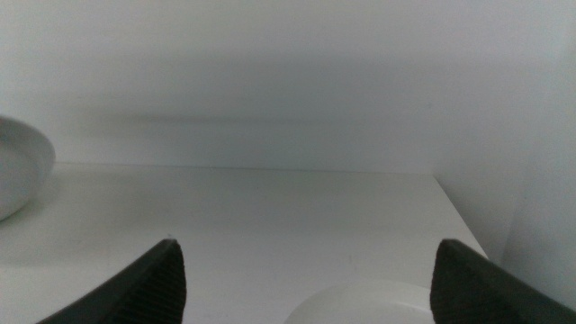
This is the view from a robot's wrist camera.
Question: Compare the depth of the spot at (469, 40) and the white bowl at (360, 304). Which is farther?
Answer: Farther: the spot at (469, 40)

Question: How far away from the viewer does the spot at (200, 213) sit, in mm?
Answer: Its depth is about 525 mm.

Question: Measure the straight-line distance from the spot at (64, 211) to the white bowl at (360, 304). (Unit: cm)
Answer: I get 38.0 cm.

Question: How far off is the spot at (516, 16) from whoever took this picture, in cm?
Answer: 56.9 cm from the camera.

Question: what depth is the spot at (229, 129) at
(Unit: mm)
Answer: The camera is 649 mm from the spot at (229, 129).

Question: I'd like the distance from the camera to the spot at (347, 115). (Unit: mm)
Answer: The spot at (347, 115) sits about 633 mm away.

